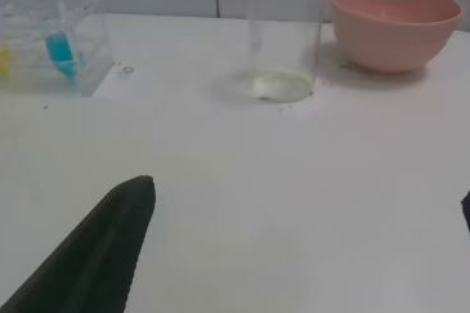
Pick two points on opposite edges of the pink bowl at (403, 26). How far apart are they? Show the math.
Physical span ≈ 12.5 cm
Opposite edges: (335, 28), (453, 28)
Apparent span = 453 - 335 = 118 px
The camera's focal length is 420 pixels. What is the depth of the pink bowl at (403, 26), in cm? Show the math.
Depth = focal length * physical span / apparent span = 420 * 12.5 / 118 = 44.5 cm
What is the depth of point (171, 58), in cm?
51.7
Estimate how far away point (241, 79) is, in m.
0.479
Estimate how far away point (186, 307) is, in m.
0.254
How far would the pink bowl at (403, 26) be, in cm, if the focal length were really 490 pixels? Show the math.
Depth = focal length * physical span / apparent span = 490 * 12.5 / 118 = 51.9 cm
